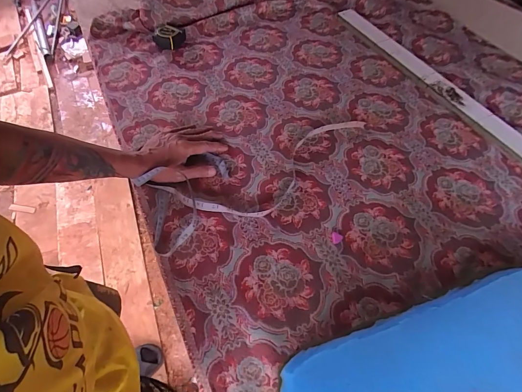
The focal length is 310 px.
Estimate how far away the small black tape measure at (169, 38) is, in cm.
77.1
